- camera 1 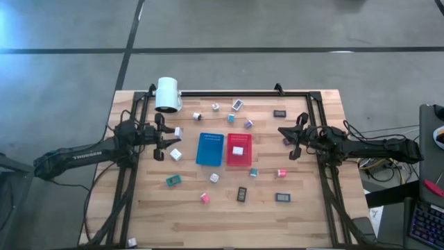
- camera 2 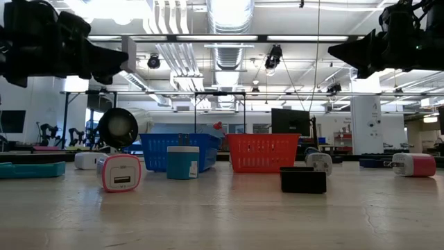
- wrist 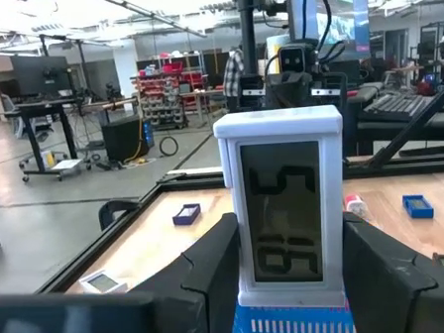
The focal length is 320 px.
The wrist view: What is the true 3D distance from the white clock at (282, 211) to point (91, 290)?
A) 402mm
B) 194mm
A) 402mm
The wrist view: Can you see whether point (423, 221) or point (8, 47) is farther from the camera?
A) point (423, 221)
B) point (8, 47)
B) point (8, 47)
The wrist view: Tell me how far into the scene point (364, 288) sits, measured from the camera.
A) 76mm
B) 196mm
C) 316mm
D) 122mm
A) 76mm
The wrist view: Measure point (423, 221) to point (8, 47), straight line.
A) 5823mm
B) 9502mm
A) 5823mm
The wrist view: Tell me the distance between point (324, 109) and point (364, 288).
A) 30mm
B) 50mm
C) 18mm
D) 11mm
B) 50mm
